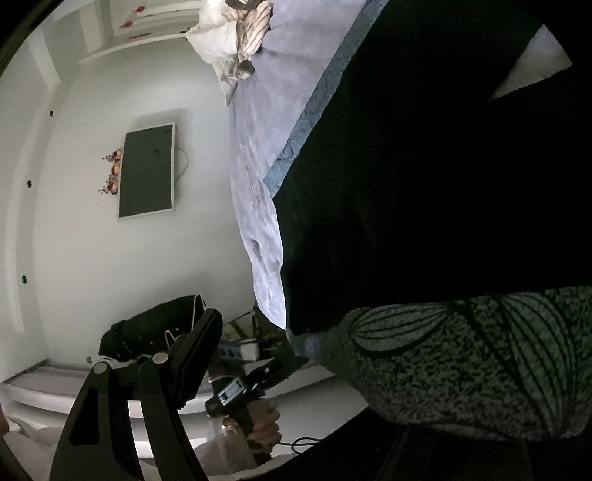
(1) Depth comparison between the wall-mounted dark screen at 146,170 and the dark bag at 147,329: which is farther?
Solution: wall-mounted dark screen
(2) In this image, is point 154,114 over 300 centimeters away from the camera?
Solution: No
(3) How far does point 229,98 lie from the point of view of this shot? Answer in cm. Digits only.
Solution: 76
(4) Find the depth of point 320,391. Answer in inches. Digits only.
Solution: 34
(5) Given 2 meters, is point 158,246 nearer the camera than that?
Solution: Yes
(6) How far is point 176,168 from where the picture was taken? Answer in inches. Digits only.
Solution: 54
